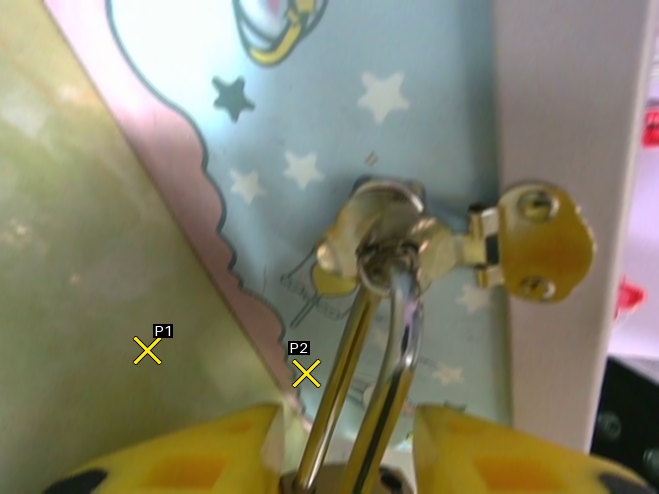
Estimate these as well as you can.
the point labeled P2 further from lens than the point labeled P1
yes
